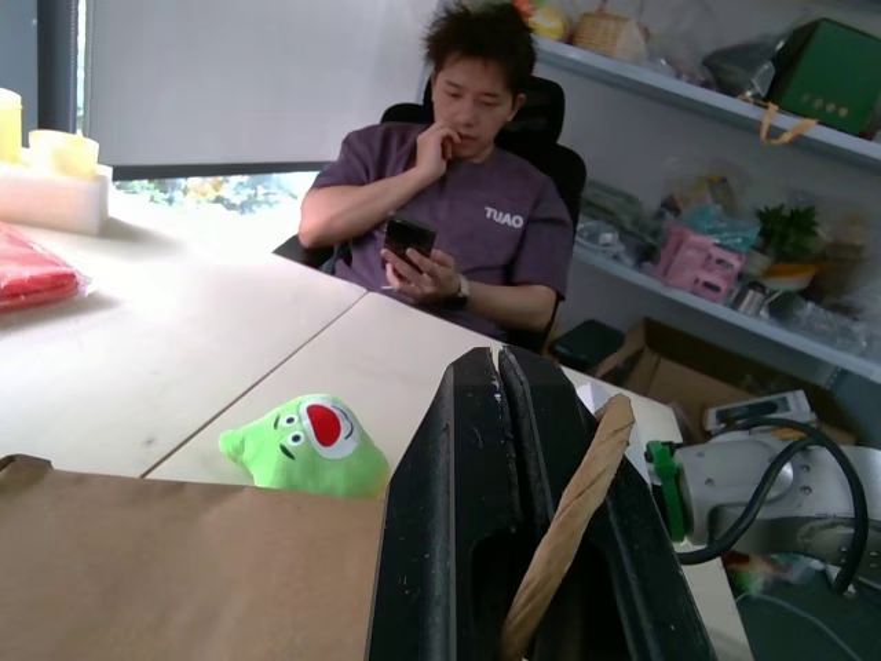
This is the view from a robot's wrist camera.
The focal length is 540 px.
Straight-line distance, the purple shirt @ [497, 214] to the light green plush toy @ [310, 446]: 32.4in.
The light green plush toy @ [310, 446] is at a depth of 12.8in.
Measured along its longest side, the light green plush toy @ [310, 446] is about 4.0in.
